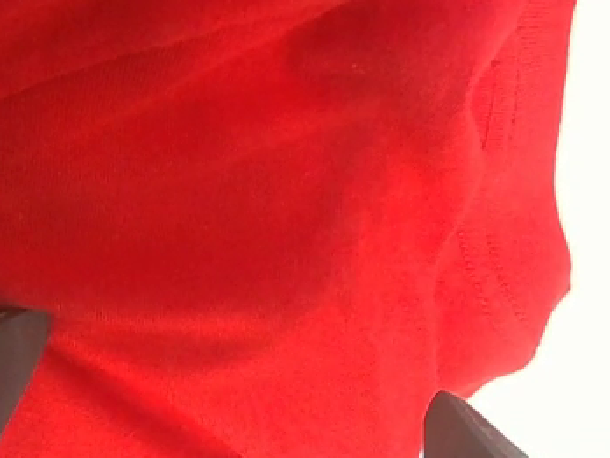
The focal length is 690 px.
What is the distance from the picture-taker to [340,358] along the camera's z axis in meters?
0.160

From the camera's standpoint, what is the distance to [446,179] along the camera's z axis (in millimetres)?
159

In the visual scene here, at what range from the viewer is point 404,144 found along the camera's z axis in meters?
0.149

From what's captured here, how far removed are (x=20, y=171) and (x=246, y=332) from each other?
5.8 centimetres

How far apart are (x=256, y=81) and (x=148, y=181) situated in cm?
2.8

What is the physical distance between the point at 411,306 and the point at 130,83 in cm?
8.7

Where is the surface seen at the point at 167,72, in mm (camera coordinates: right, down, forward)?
(-24, -27, 118)

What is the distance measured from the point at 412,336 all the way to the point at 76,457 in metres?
0.083

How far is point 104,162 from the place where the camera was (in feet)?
0.390

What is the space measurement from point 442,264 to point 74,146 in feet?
0.321

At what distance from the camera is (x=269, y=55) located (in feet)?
0.427

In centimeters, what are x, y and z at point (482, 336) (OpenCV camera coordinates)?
(4.6, 2.8, 18.8)

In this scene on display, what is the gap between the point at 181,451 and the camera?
15.7 cm

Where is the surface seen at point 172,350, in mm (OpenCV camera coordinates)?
(-28, 26, 142)

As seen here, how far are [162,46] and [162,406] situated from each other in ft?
0.260

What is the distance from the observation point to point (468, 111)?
0.155m

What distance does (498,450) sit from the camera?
0.111 meters

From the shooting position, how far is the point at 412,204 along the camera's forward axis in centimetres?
15.7
